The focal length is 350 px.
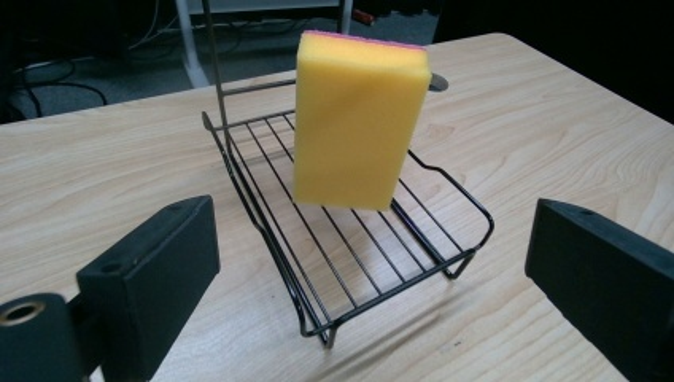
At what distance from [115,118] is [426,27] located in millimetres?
2250

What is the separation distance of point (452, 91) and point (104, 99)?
142.2cm

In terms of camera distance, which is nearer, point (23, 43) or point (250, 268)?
point (250, 268)

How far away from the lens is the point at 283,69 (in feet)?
5.410

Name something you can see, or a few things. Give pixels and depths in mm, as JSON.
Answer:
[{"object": "sponge", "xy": [358, 120], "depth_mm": 194}]

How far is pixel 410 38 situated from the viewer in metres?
2.067

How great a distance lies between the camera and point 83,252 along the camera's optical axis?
24.0 cm

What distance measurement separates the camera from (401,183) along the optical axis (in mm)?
320

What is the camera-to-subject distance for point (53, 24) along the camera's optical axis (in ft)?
4.488

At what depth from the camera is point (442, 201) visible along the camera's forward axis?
1.024 ft

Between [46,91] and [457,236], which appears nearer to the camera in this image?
[457,236]

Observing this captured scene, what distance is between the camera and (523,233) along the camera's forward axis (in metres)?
0.298

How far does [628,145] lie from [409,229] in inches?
12.77

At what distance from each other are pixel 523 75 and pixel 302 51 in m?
0.445

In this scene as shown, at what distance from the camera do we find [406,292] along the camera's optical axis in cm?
24.9

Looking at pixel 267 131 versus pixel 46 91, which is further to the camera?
pixel 46 91

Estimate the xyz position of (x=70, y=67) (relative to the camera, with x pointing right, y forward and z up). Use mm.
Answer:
(-1152, 1478, 534)

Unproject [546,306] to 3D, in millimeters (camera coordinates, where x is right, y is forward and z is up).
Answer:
(154, 253, -85)
